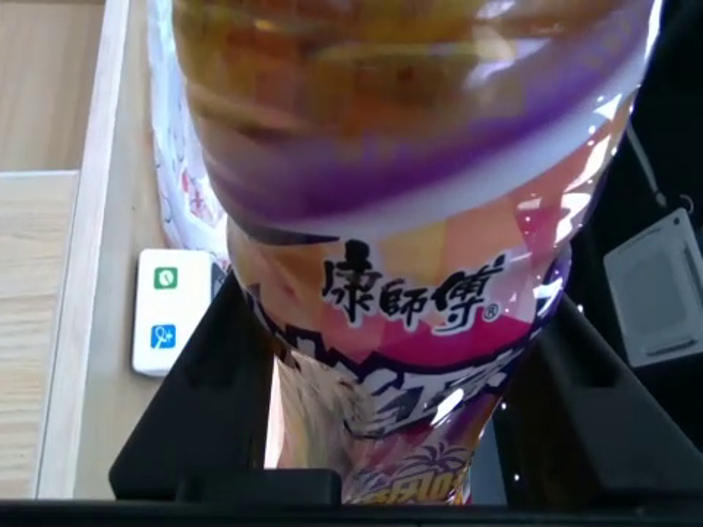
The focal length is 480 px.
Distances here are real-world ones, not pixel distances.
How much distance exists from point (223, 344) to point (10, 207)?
31.1 centimetres

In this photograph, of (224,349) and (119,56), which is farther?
(119,56)

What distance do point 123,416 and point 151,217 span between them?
6.84 inches

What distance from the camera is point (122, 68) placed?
1.231ft

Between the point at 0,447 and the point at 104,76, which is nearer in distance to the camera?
the point at 0,447

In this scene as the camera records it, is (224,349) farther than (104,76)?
No

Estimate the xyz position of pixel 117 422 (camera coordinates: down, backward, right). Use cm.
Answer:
(10.8, -32.7, -15.9)

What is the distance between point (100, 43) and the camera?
383 millimetres

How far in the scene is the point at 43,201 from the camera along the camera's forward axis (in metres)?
0.322

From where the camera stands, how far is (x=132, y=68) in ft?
1.304

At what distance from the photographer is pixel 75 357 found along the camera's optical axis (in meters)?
0.285

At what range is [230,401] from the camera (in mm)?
79

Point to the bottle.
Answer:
(396, 220)

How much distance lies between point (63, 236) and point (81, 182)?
0.041 m

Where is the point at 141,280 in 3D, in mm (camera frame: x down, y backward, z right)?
(13, -367, -160)

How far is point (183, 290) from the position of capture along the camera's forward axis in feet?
1.224

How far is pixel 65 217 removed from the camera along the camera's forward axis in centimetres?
31.7

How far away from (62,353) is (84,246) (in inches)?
2.76
